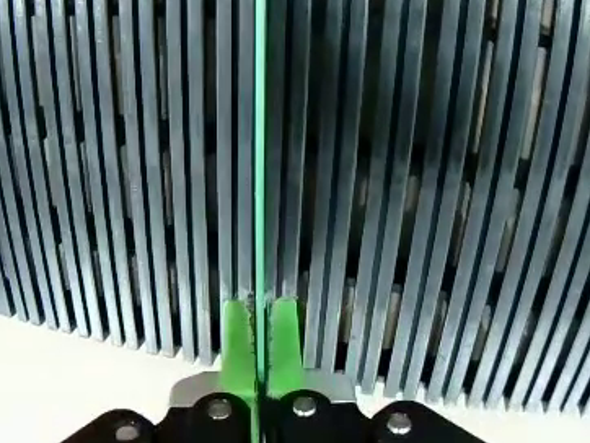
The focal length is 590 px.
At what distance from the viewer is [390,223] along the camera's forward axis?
7.11 inches

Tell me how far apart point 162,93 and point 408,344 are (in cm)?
11.9

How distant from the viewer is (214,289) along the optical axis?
209 millimetres

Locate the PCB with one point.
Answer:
(259, 101)

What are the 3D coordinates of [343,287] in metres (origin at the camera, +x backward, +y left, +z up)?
(-0.195, -0.016, -0.022)

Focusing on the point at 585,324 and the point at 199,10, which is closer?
the point at 199,10

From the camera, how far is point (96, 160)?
7.50 inches

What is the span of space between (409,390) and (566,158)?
10.4 cm

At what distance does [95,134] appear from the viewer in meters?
0.186

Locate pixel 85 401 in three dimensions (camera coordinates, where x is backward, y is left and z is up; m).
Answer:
(-0.280, 0.106, -0.094)

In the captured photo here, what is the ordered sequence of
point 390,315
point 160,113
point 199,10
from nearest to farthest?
point 199,10
point 160,113
point 390,315

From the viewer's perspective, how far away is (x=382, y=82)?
0.161 meters

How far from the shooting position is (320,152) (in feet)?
0.573

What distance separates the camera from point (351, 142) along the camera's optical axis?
17.2 centimetres

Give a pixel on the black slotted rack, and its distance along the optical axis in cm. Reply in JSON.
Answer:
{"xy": [478, 149], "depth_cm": 16.6}

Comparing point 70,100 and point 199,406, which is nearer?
point 199,406

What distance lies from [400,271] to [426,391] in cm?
5.4

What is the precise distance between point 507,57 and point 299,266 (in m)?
0.096

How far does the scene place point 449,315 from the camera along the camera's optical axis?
0.193 m
